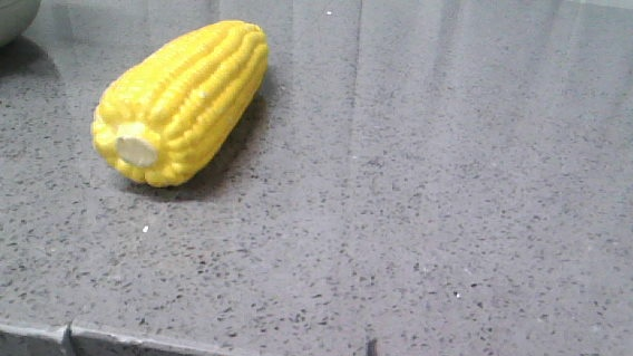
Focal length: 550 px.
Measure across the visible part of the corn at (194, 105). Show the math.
Physical size ≈ 5.1 cm
Endpoints: (147, 58), (225, 136)
Size in pixels = √((225 - 147)² + (136 - 58)²) = 110 px
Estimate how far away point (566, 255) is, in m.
0.241
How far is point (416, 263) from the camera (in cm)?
22.6
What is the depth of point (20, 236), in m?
0.218
